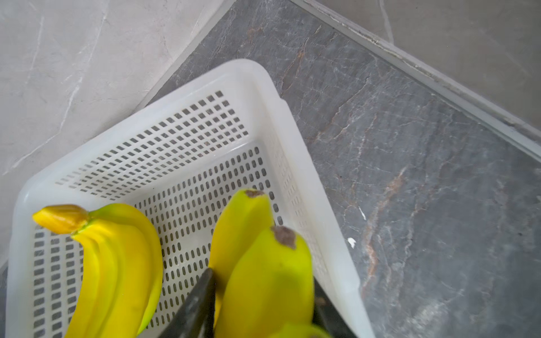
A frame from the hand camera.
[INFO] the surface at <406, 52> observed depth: 24.8 cm.
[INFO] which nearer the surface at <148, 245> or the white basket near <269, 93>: The white basket near <269, 93>.
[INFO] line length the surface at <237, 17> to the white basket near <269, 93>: 25.6 cm.
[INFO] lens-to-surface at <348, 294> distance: 11.5 cm.
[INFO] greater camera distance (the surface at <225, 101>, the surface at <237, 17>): The surface at <237, 17>.
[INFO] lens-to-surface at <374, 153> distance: 23.0 cm.
